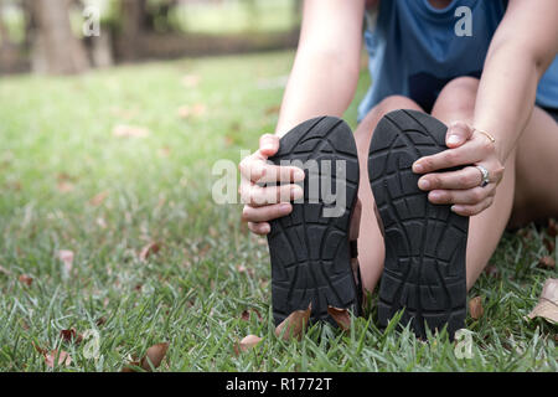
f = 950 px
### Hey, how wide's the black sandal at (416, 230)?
9.2 cm

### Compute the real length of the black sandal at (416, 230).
24.5 cm

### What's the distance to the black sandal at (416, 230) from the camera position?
105.2 cm

